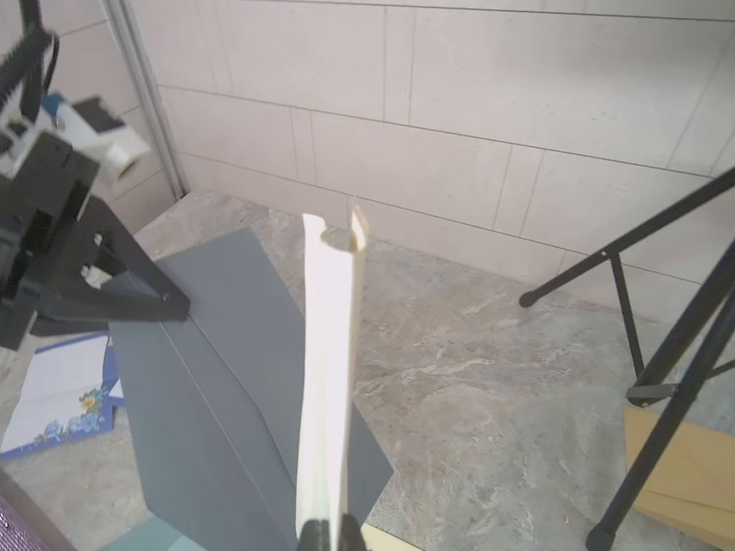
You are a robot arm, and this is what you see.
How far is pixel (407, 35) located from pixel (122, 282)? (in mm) That's roughly 449 mm.
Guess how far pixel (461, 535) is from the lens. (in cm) I'd estimate 41.6 cm.
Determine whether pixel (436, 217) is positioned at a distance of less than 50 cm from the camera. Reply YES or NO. NO.
